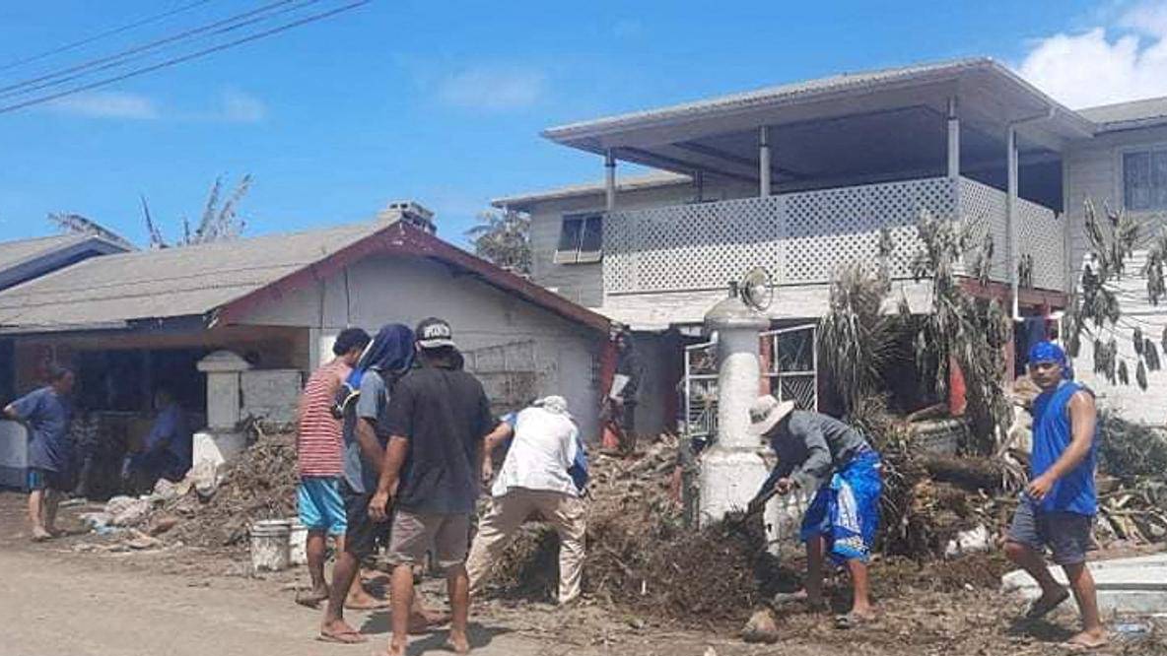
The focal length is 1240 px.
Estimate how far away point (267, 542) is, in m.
9.20
